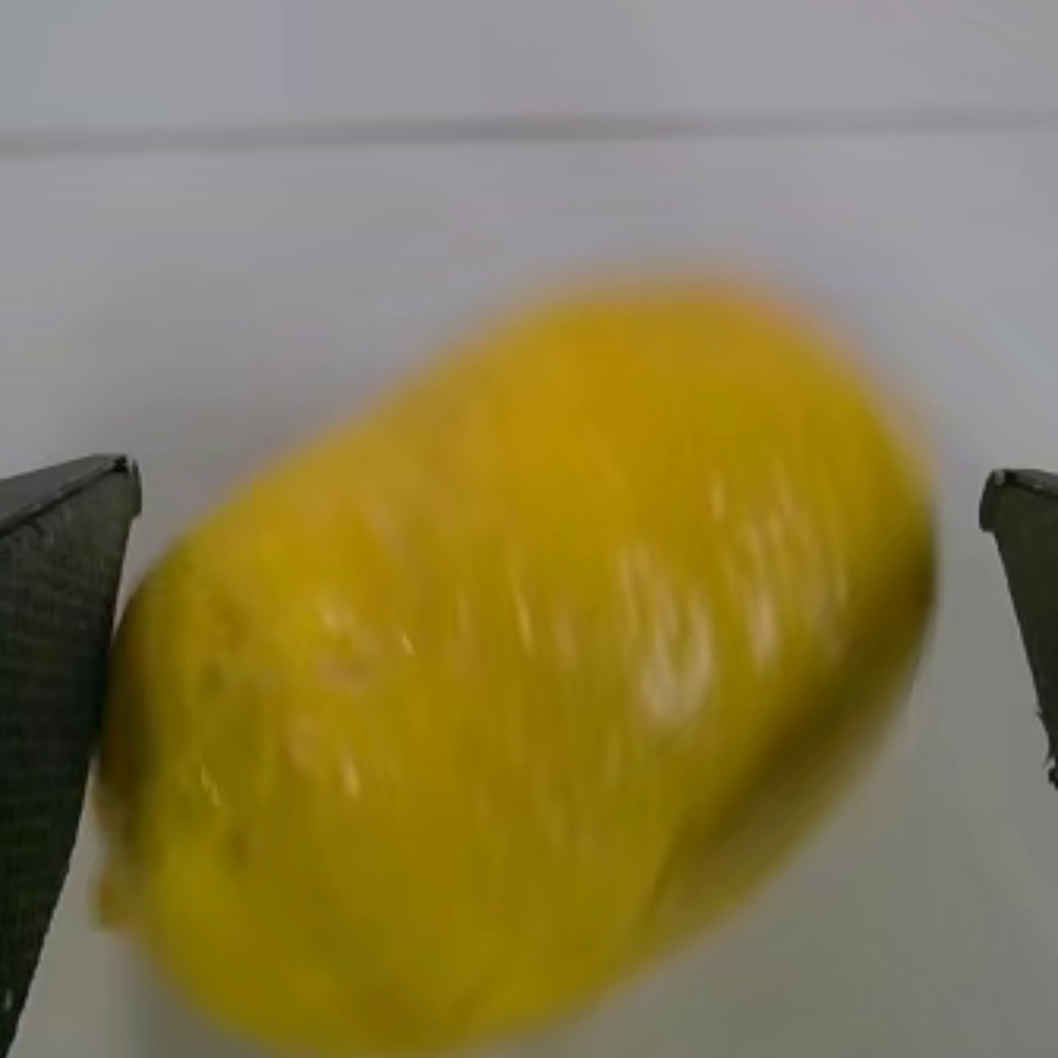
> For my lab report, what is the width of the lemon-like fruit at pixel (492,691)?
Roughly 4 centimeters.
